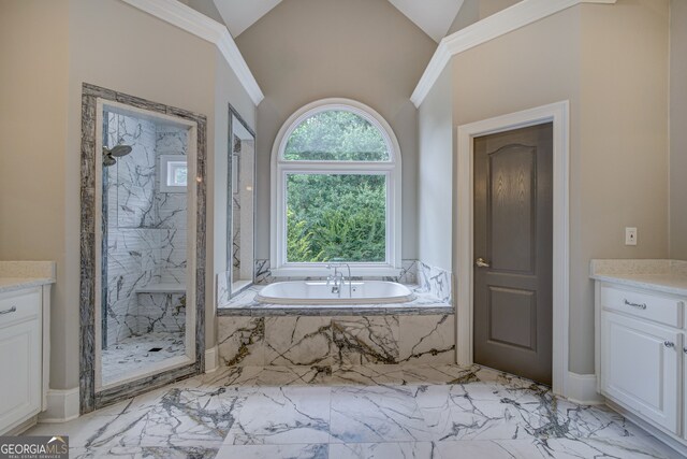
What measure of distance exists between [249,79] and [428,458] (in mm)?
3480

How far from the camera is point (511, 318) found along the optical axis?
105 inches

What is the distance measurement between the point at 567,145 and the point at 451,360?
1.87 m

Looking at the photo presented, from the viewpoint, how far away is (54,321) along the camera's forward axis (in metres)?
2.04

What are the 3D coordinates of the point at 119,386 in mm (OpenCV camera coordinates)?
(-1484, 1039, 2250)

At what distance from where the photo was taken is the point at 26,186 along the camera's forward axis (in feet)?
6.70

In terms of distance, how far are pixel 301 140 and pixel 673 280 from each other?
344 centimetres

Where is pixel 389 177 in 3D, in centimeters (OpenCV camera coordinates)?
(54, -61, 402)

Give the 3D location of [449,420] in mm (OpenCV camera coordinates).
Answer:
(639, 1155, 2051)

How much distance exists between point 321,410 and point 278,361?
74cm

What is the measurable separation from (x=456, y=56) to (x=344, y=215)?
1993 mm

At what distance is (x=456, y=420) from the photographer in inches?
80.8

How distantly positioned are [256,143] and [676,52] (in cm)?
365

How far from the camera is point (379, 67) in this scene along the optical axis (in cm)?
394

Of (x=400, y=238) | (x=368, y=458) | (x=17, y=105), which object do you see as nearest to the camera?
(x=368, y=458)

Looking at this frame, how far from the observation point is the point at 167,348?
3109 mm

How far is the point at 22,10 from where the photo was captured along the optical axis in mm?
2043

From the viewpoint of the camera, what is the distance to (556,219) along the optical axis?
239cm

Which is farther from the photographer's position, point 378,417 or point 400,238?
point 400,238

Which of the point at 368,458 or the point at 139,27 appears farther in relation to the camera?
the point at 139,27

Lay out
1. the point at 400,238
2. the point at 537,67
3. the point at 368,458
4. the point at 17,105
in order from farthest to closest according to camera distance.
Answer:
the point at 400,238, the point at 537,67, the point at 17,105, the point at 368,458

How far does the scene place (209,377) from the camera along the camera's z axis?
8.50ft
